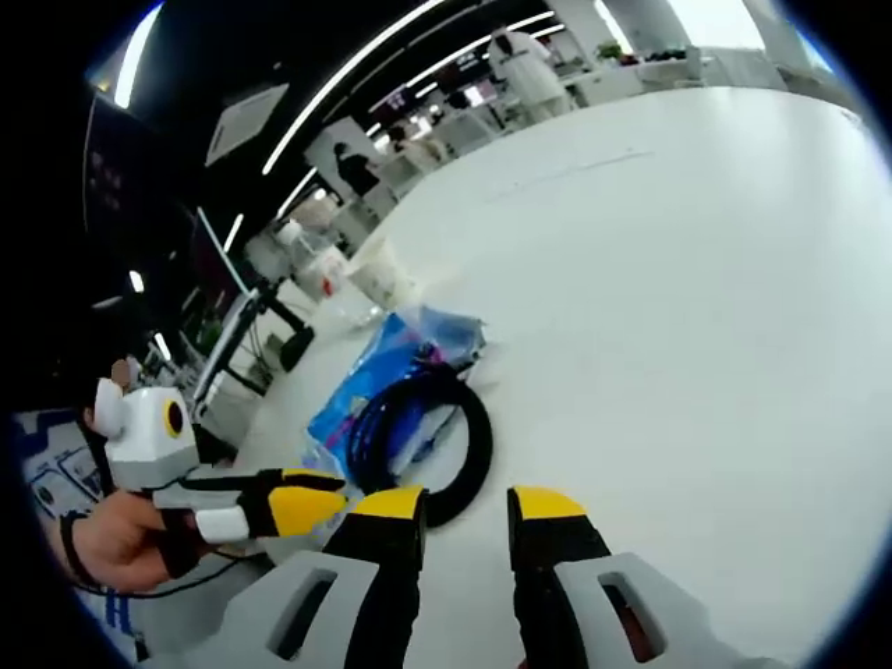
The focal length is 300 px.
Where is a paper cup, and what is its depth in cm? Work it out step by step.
Location: (377, 272)
Endpoints: (365, 294), (398, 261)
Span in the image = √((398 − 365)² + (294 − 261)²) = 47 px
Physical span ≈ 5.1 cm
Depth = focal length × physical span / span in the image = 300 × 5.1 / 47 = 32.6 cm
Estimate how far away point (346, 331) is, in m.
0.431
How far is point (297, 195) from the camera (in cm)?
396.5
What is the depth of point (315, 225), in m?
4.039
